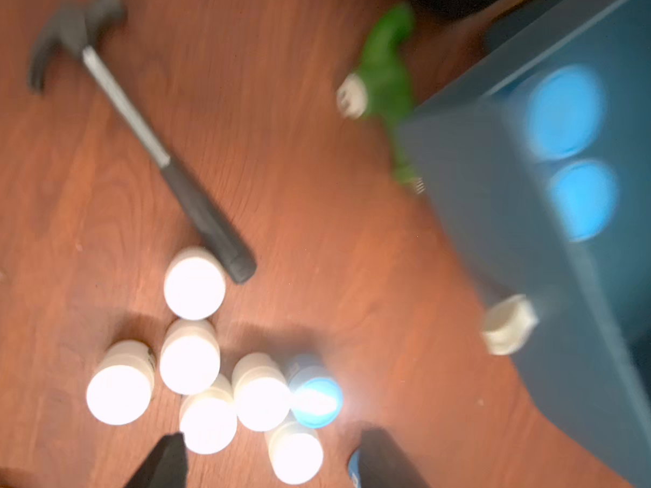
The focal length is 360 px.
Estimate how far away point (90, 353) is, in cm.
23.0
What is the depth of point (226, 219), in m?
0.235
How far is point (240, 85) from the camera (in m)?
0.225
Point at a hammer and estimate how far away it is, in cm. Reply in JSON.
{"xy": [74, 28], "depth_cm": 19.0}
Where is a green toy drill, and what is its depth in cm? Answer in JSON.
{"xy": [376, 92], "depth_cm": 21.9}
